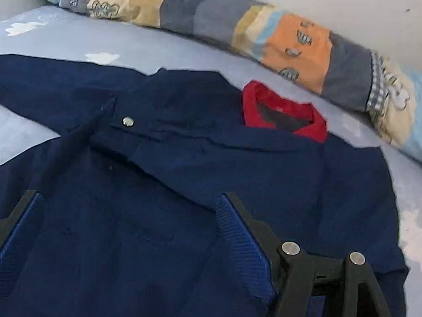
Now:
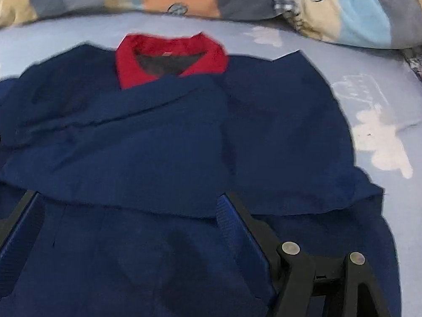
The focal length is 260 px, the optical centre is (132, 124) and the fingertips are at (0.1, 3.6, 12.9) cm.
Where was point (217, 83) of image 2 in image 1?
[318, 151]
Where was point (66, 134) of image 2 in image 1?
[198, 144]
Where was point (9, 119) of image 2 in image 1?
[144, 110]
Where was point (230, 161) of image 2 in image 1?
[318, 216]
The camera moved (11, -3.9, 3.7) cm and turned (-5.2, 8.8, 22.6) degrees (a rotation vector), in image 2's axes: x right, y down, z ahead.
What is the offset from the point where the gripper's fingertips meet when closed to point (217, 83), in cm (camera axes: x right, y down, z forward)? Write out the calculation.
Same point in image 1: (318, 151)
Lens distortion: too large to triangulate
Estimated depth: about 31.2 cm
Right of the camera: about 10.7 cm
Down from the camera: about -5.1 cm
Offset = (right, down, depth) - fingertips = (10.7, -5.1, 31.2) - (0.1, 3.6, 12.9) = (10.6, -8.7, 18.3) cm
Is that point where the fingertips would close? no
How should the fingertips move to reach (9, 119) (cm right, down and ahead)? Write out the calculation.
Same point in image 1: (144, 110)
Lens distortion: too large to triangulate
Estimated depth: about 32.2 cm
Right of the camera: about -16.5 cm
Down from the camera: about -0.7 cm
Offset = (right, down, depth) - fingertips = (-16.5, -0.7, 32.2) - (0.1, 3.6, 12.9) = (-16.6, -4.3, 19.3) cm
Is that point where the fingertips would close? no
